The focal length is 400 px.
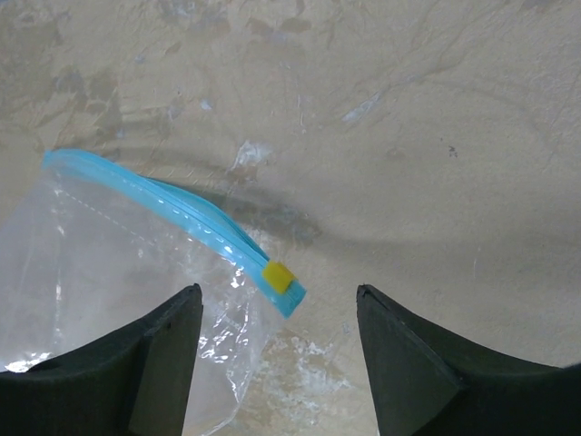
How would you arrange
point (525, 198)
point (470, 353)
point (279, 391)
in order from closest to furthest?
1. point (470, 353)
2. point (525, 198)
3. point (279, 391)

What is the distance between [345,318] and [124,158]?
19.0 centimetres

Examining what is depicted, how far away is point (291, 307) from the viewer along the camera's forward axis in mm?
166

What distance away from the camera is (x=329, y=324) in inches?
8.69

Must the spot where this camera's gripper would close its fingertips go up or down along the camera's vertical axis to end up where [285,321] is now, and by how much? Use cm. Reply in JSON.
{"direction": "down", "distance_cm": 3.2}

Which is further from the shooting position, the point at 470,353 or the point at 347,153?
the point at 347,153

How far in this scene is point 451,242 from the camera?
196mm

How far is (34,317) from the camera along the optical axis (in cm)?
32.4

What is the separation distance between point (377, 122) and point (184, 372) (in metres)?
0.15

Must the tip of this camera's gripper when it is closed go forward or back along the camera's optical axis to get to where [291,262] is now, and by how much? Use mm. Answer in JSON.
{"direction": "forward", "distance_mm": 82}

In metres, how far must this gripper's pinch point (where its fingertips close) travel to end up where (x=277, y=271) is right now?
0.02

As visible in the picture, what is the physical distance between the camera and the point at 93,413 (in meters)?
0.06

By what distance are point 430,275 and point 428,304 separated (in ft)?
0.05

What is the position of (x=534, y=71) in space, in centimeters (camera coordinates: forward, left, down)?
(18.2, -11.2, -6.7)

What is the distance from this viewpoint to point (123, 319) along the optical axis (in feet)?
0.93

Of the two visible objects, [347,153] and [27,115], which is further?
[27,115]

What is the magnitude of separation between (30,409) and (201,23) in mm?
257

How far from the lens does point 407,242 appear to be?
204 millimetres

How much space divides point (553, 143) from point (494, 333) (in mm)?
92

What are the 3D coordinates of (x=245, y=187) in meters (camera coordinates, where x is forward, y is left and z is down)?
(0.242, 0.028, -0.019)

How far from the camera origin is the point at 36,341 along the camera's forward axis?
0.32 metres

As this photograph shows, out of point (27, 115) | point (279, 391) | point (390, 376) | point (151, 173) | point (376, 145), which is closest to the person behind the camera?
point (390, 376)

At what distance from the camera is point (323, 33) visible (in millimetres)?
222

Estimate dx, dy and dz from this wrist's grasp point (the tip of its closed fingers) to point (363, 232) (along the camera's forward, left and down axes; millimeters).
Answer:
(66, -44, -20)

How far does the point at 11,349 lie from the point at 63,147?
0.18 metres

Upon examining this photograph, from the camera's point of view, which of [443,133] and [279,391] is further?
[279,391]

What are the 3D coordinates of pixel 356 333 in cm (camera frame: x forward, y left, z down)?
(21.5, -3.6, 6.3)
